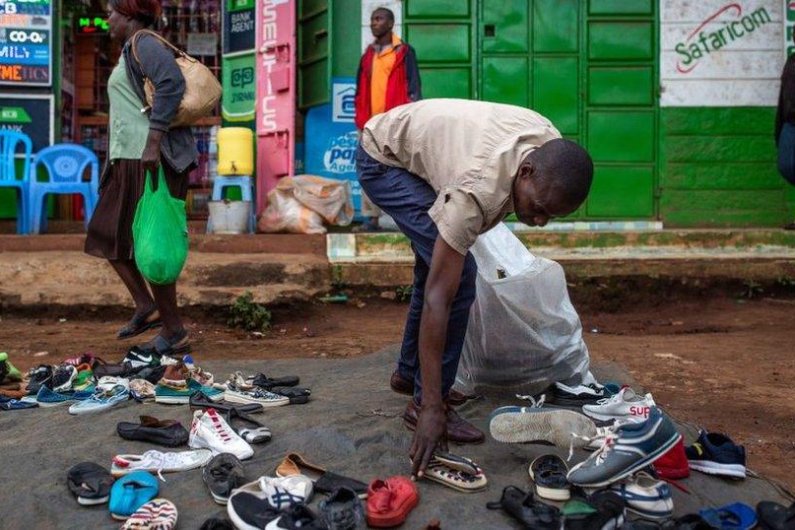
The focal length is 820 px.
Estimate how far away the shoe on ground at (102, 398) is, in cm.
330.3
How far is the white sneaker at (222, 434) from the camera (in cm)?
273.0
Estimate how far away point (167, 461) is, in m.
2.55
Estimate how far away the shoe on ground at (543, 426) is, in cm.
259.2
